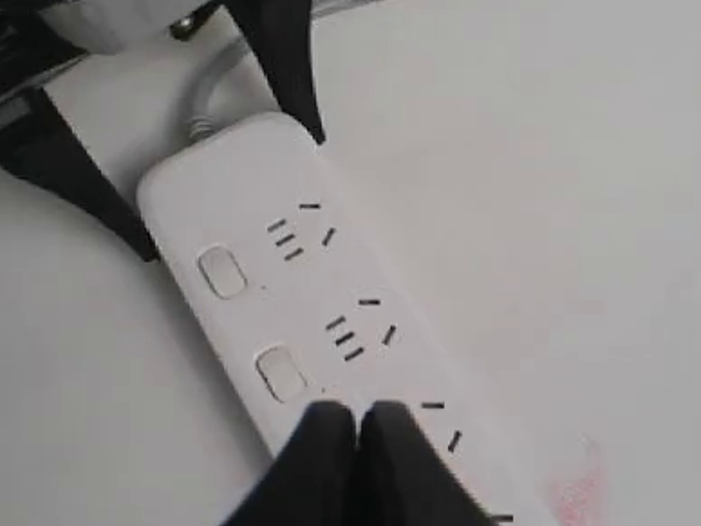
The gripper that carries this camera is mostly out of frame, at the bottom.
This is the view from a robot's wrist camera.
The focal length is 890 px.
Input: How far in front of the end effector tip, along its axis, is the strip located at (313, 302) (metres)?
Output: 0.184 metres along the approach axis.
Input: Left or right of the claw is the strip located at (313, 302)?
Output: Pretty sure it's left.
